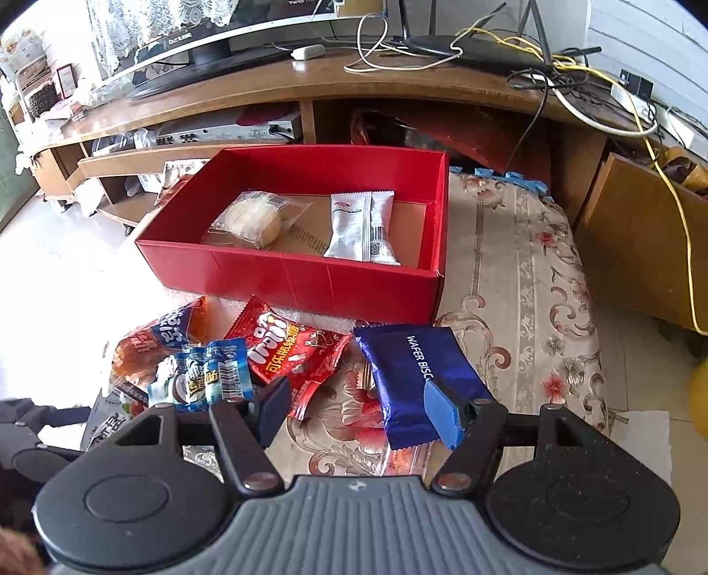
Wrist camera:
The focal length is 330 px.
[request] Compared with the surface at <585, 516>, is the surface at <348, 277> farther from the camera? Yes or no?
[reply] yes
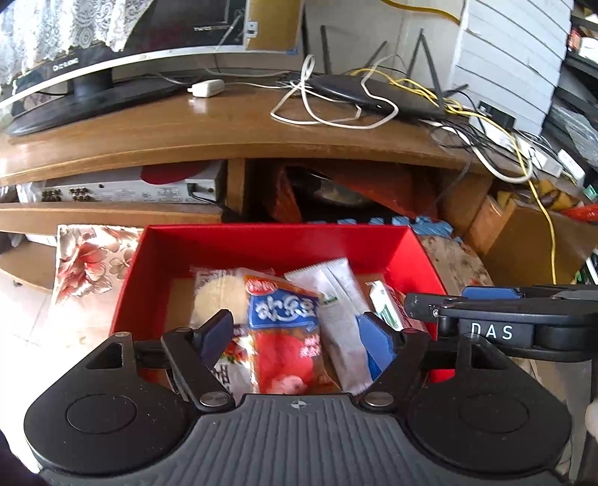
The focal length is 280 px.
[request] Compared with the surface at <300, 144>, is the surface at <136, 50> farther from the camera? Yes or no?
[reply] yes
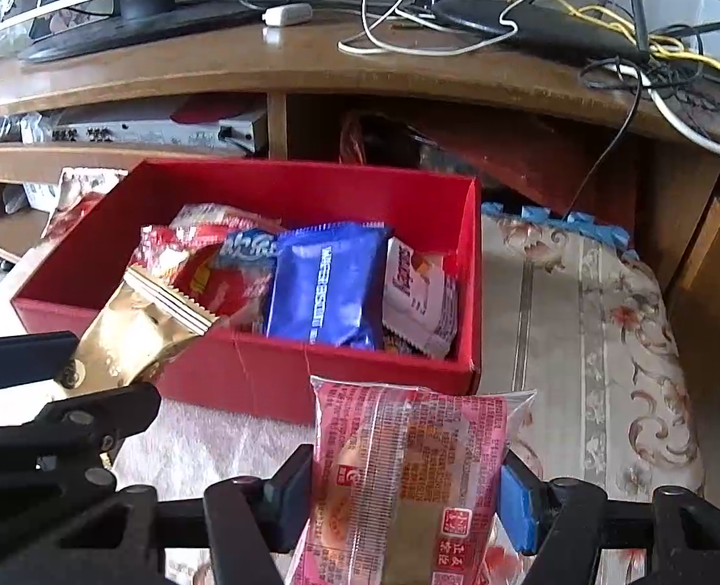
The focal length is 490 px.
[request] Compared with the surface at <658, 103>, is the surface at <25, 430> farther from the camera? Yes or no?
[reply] no
